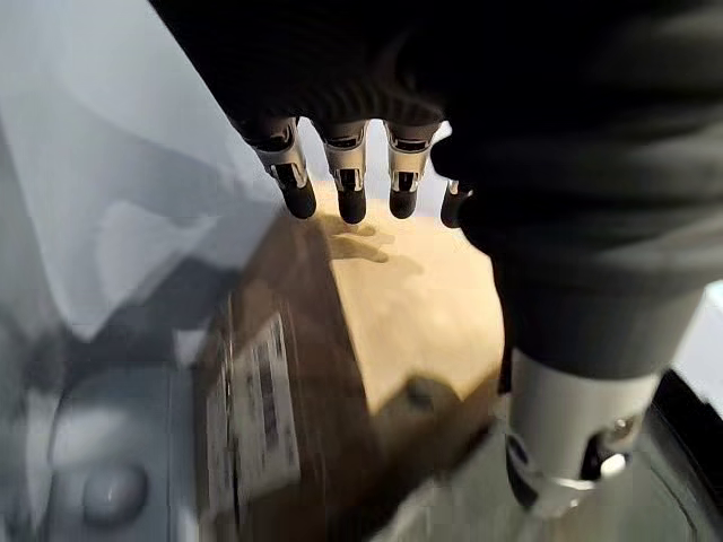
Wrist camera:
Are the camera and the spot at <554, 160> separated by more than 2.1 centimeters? Yes.
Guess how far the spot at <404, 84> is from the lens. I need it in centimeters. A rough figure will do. About 6 centimeters.
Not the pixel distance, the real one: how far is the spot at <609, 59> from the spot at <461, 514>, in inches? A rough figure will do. About 5 inches.
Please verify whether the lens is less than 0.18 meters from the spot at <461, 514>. Yes.
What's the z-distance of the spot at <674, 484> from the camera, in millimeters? About 147 millimeters.
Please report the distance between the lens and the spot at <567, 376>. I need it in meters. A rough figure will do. About 0.06 meters.
